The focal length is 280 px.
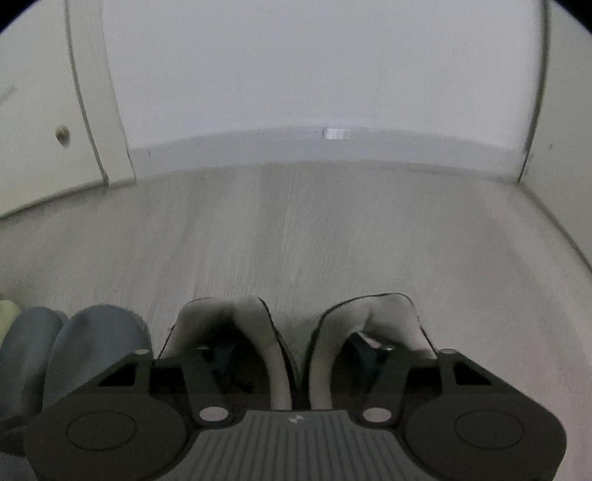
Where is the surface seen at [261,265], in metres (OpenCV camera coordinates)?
(-0.034, 0.005, 0.242)

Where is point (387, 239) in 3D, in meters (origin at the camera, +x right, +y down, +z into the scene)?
(0.089, -0.019, 0.270)

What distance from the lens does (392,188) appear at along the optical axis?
1.168 feet

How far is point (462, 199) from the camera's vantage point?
345mm

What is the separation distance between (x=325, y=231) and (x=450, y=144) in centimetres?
33.1

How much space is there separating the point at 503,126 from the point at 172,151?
61.7 cm

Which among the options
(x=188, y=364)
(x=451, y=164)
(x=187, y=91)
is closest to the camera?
(x=188, y=364)

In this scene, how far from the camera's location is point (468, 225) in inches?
11.68

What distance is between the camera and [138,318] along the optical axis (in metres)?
0.20

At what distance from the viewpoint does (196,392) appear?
0.06 meters

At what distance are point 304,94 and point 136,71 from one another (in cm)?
26.7

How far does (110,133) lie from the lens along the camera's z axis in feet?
1.12

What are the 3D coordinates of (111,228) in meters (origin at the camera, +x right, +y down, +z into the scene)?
(-0.244, -0.039, 0.294)

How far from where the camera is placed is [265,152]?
1.321 ft

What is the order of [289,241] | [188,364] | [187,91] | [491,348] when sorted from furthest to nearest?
1. [187,91]
2. [289,241]
3. [491,348]
4. [188,364]

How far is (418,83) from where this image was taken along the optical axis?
0.35 meters

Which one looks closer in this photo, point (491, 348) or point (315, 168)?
point (491, 348)

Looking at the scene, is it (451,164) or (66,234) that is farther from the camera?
(451,164)

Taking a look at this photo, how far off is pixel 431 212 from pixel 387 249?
0.11m

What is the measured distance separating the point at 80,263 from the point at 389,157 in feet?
1.56

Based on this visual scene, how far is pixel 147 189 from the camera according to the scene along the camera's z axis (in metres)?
0.36

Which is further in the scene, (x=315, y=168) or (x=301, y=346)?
(x=315, y=168)

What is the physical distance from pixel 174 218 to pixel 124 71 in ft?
0.89
